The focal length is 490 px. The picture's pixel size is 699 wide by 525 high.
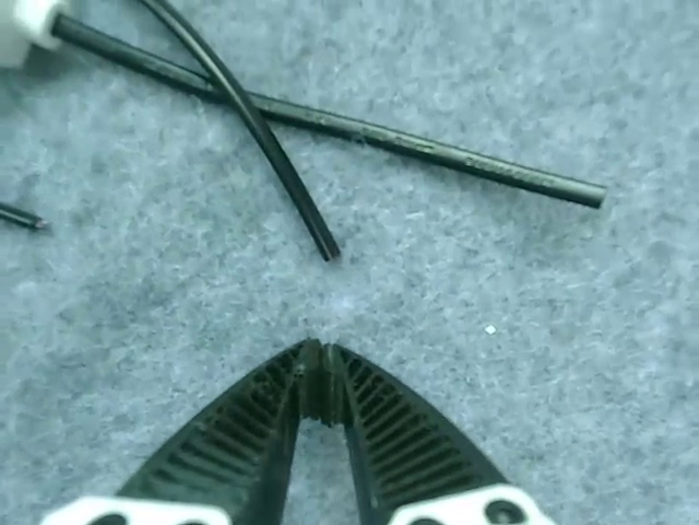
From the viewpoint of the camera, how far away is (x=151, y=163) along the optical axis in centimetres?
12.1

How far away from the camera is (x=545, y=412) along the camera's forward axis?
4.82 inches

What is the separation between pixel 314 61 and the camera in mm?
119

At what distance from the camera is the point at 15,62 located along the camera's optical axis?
118mm

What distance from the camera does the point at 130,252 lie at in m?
0.124

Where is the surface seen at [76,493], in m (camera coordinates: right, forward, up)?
(-0.074, 0.128, -0.060)

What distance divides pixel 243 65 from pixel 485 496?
0.105m

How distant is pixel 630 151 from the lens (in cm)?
11.9

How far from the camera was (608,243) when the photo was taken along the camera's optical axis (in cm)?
12.0

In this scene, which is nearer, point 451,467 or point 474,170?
point 451,467

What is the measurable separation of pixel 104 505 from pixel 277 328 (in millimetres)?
58

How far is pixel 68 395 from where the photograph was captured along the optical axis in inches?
4.98

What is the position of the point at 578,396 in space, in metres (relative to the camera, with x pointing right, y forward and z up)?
(0.054, 0.123, -0.033)

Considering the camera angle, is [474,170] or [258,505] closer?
[258,505]

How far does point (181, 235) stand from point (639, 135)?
0.114 metres

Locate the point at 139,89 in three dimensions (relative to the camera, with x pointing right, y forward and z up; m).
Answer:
(-0.054, 0.120, 0.042)

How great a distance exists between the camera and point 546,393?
0.122m

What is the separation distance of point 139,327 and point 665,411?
13.4 centimetres

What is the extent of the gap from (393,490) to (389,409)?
0.019 m

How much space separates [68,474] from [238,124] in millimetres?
100
